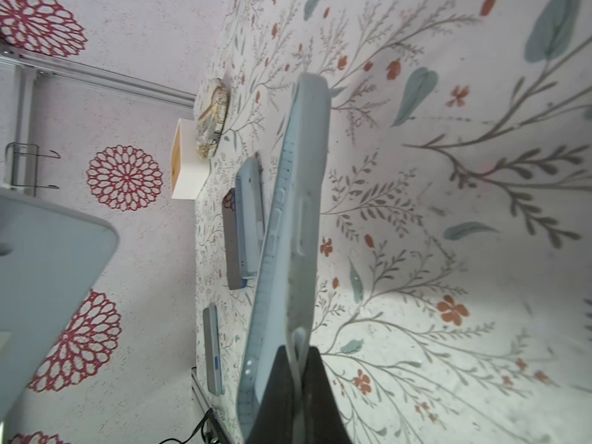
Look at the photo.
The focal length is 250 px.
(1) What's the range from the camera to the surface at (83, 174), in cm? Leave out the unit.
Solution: 64.2
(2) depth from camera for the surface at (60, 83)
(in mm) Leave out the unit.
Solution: 638
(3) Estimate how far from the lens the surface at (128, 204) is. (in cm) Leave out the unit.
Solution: 68.4
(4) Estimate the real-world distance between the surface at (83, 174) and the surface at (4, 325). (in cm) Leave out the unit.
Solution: 67.3
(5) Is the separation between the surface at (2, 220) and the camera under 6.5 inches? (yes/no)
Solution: yes
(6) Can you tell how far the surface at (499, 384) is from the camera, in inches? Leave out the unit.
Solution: 4.4
